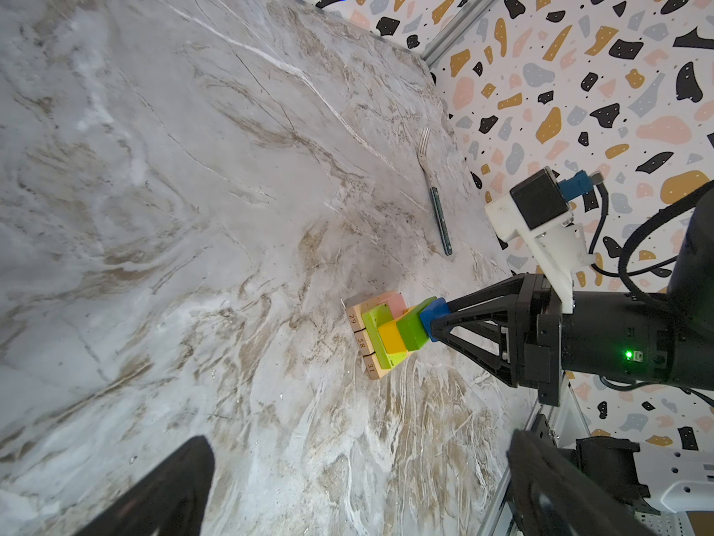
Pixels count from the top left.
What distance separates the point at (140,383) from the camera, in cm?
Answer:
20.1 centimeters.
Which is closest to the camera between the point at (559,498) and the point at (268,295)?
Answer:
The point at (559,498).
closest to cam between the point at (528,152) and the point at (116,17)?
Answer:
The point at (116,17).
